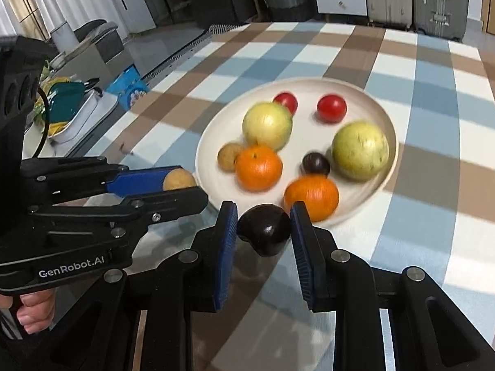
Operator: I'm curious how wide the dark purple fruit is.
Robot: About 2.6 cm across.
